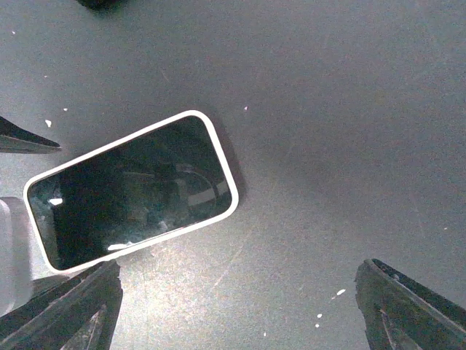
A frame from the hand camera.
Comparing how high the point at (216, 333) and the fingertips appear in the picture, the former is lower.
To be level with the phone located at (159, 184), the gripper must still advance 10.3cm.
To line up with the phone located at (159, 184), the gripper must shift left.
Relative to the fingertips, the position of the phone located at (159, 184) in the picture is higher.
